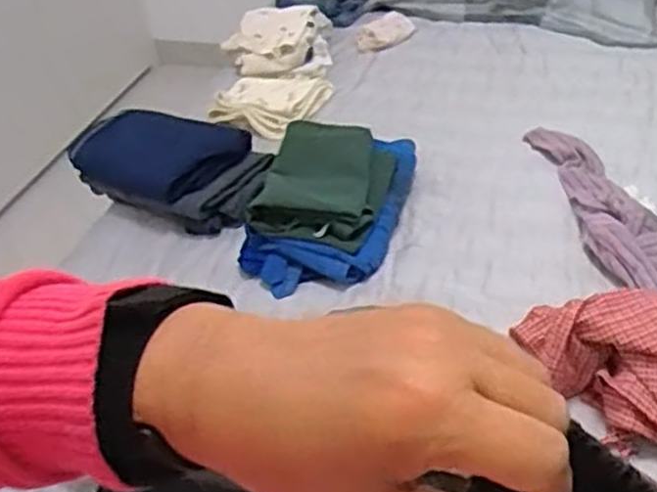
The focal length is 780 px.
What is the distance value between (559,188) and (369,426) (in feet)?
3.919

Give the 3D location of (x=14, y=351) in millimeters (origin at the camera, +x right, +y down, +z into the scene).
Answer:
(-105, 35, 276)

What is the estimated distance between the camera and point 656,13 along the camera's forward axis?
72.86 inches

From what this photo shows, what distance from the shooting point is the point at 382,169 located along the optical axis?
4.317ft

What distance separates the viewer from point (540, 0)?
1828 millimetres

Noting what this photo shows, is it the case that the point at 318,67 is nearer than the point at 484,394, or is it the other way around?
the point at 484,394

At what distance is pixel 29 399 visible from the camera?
271 millimetres

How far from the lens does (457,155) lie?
1508mm

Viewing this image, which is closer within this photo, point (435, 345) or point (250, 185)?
point (435, 345)

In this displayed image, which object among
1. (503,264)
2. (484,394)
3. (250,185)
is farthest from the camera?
(250,185)

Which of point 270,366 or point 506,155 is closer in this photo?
point 270,366

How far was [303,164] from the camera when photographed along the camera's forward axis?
1.350 meters

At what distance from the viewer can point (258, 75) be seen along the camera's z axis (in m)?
1.779

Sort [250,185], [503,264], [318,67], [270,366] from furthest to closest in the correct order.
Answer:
[318,67] > [250,185] > [503,264] > [270,366]

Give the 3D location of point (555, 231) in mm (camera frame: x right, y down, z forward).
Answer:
(373, -24, 1249)

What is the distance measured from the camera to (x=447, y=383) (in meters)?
0.228

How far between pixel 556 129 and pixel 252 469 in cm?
136.5

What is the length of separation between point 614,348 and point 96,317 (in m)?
0.825

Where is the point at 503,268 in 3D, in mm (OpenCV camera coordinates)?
(278, 36, 1217)

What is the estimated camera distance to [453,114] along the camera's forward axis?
162.2cm

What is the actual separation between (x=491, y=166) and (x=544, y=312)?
0.464 meters

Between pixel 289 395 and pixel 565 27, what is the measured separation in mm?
1786

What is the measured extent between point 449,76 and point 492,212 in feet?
1.694
